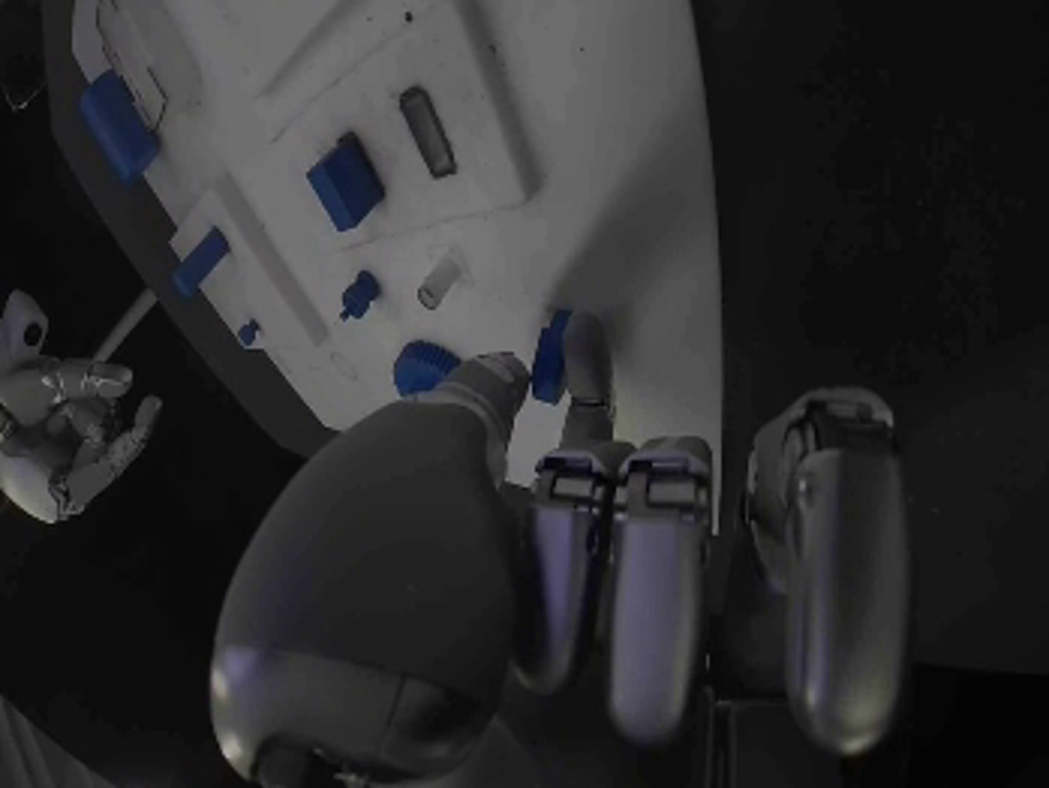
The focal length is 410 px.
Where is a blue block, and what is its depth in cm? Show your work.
Pixel: (344, 175)
Edges: (330, 154), (364, 215)
Size in pixels = √((364 − 330)² + (215 − 154)²) = 70 px
Actual size ≈ 2.0 cm
Distance from the camera = focal length × actual size ÷ size in pixels = 410 × 2.0 ÷ 70 = 11.7 cm
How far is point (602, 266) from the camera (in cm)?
12.5
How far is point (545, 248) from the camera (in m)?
0.13
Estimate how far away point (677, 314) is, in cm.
12.3
